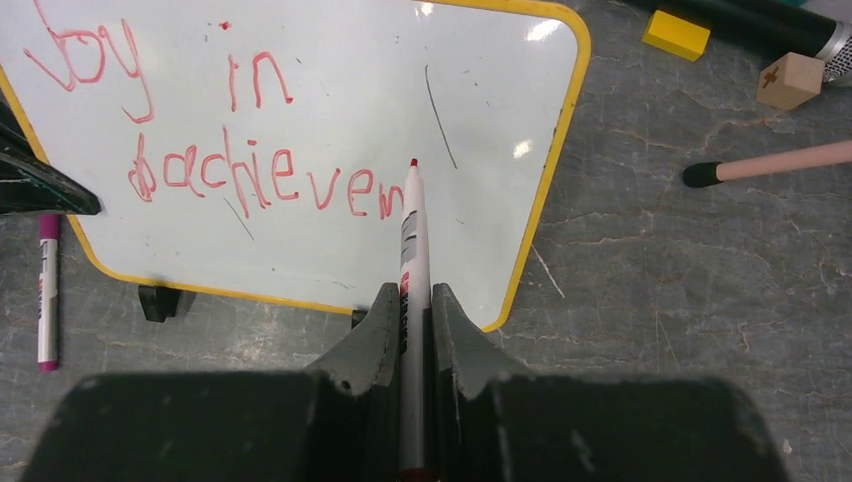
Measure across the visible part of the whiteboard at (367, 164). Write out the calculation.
Real size ~ 29.7 cm
Endpoints: (51, 164), (555, 164)
Size in the image = 555 - 51 = 504 px
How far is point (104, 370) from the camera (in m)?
0.33
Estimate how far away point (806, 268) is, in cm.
35.0
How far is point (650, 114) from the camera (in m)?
0.37
